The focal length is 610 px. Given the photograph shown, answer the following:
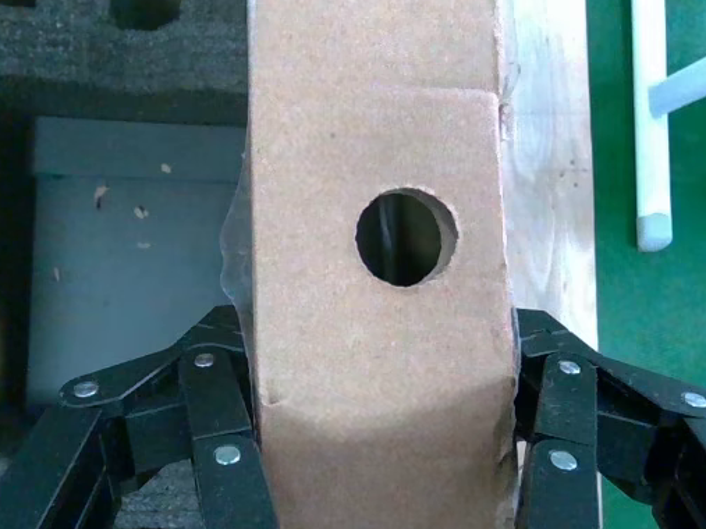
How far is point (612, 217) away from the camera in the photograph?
119.9 cm

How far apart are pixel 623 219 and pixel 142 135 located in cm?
104.3

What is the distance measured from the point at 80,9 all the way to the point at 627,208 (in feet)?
3.625

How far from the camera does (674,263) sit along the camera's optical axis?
1226 millimetres

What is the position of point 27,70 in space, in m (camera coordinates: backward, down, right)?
(-0.342, -0.111, -0.186)

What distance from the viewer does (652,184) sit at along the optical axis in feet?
3.923

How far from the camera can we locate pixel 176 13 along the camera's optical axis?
15.89 inches

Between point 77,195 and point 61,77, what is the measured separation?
89 mm

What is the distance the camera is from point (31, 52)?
0.342 metres

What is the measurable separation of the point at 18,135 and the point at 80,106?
0.231 feet

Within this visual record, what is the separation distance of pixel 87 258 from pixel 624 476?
14.93 inches

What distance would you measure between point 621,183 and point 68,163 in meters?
1.076

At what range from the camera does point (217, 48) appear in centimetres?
35.8

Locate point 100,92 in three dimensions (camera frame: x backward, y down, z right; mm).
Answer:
(-362, -104, -152)

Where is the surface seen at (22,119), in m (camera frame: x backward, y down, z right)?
(-0.396, -0.096, -0.219)

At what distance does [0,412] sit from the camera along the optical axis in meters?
0.402

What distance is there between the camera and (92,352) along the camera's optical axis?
412mm

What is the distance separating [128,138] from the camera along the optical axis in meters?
0.407
